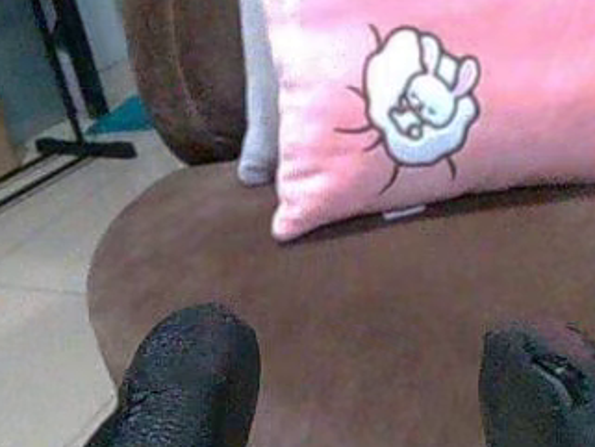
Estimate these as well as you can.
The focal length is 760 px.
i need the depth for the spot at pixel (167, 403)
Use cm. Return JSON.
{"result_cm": 7.2}
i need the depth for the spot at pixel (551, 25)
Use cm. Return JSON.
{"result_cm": 49.7}
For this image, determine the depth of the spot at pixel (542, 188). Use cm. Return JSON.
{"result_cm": 53.9}
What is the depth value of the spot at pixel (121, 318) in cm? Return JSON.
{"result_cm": 56.4}
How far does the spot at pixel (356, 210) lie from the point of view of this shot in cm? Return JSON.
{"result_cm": 51.9}
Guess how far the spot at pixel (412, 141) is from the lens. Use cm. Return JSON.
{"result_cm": 49.7}
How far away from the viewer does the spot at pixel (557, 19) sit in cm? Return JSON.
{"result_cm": 49.8}
